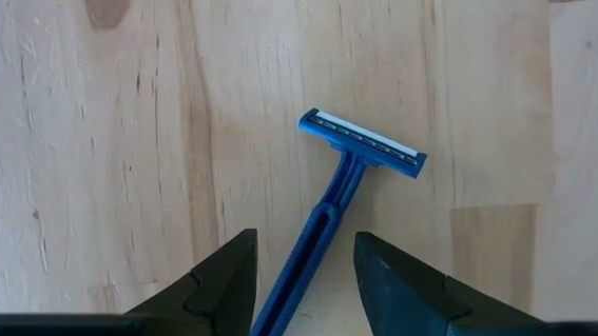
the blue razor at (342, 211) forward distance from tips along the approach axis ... 12mm
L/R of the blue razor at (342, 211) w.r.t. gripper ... Right
